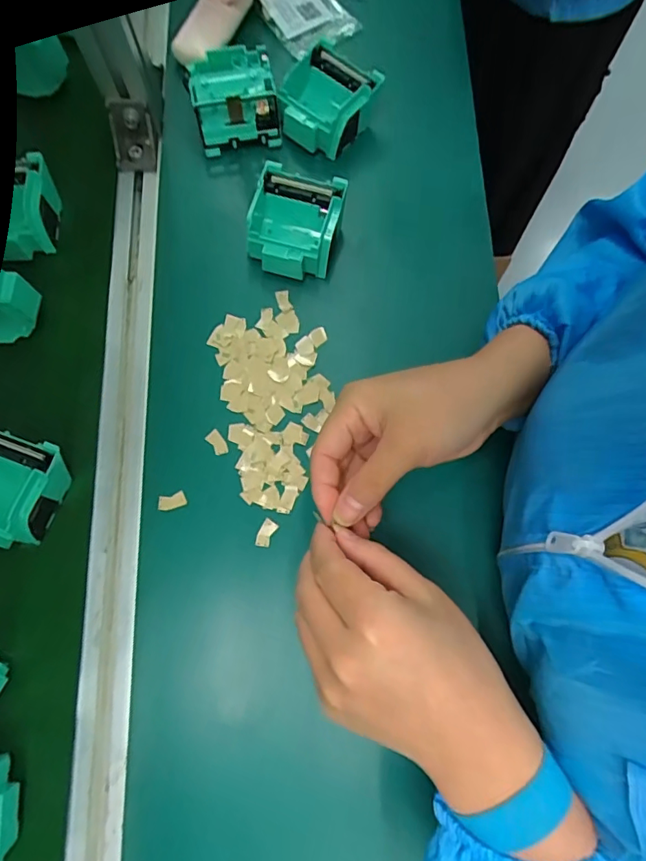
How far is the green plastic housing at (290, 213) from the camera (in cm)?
42.1
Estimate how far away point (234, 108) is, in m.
0.421
